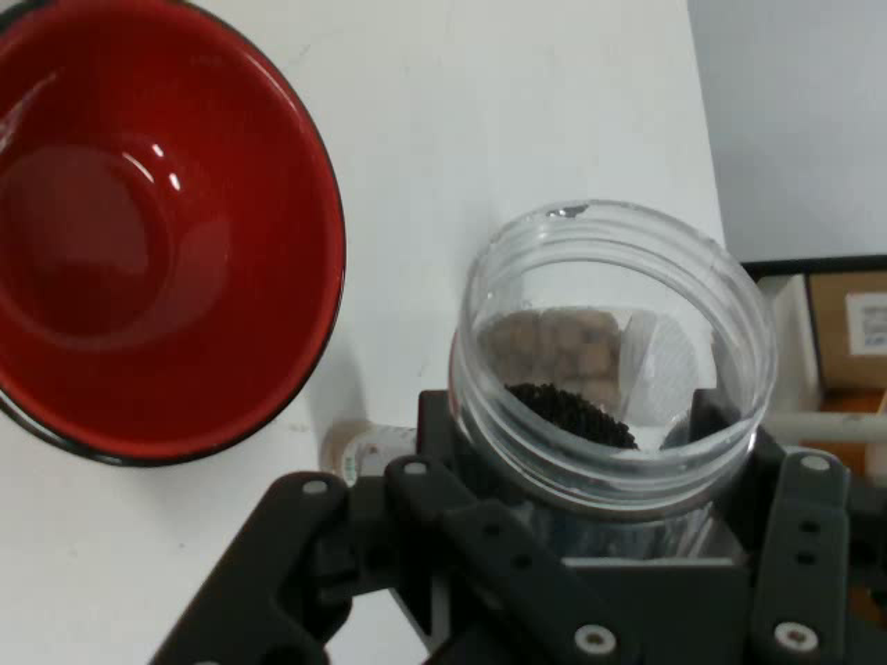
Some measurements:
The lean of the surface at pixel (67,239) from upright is 87 degrees.
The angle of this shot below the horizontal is 39 degrees.
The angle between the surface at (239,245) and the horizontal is 60 degrees.
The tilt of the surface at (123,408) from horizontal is 67 degrees.
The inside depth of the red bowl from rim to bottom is 58 millimeters.
